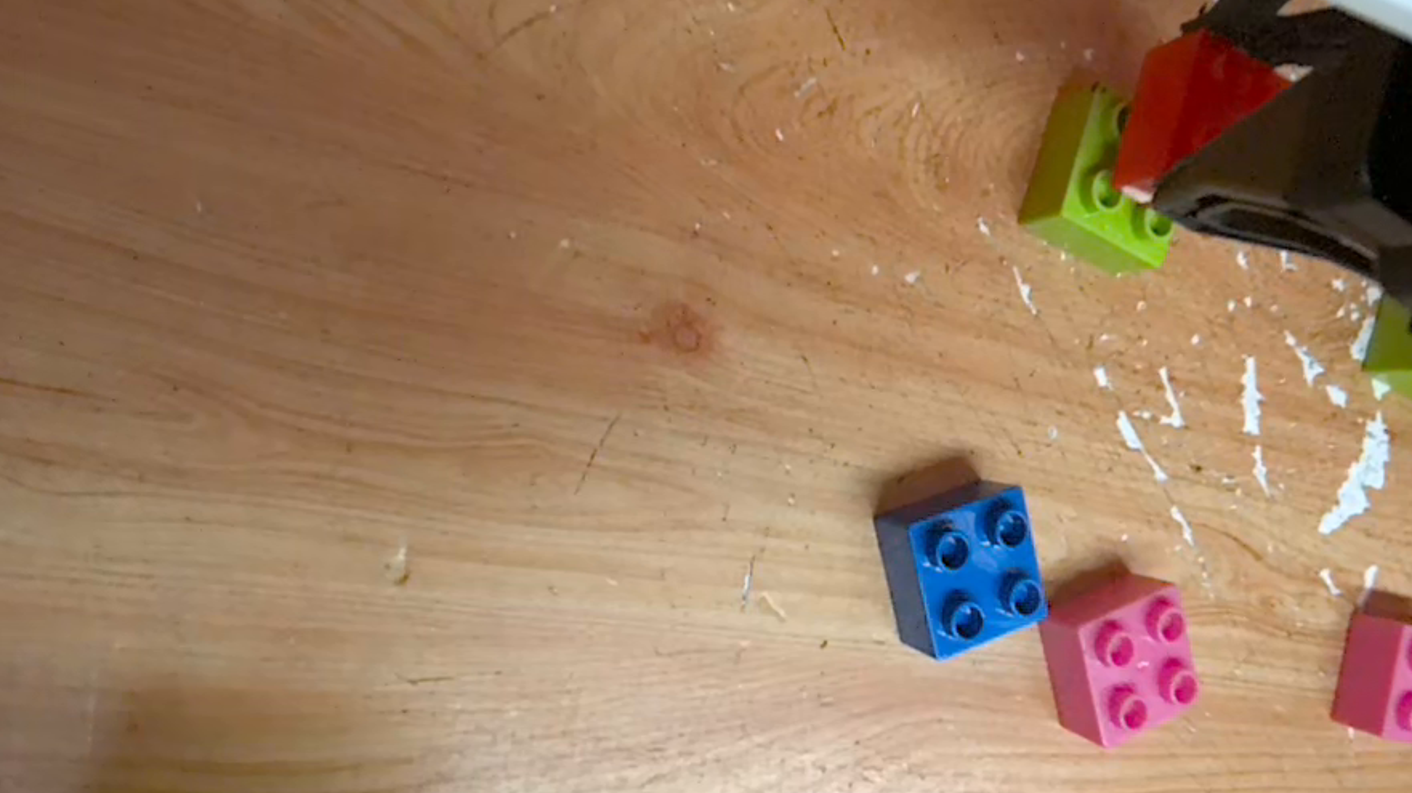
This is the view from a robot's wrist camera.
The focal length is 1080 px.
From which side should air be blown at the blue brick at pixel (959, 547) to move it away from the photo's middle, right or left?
left

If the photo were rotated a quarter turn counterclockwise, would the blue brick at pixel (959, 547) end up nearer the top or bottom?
top

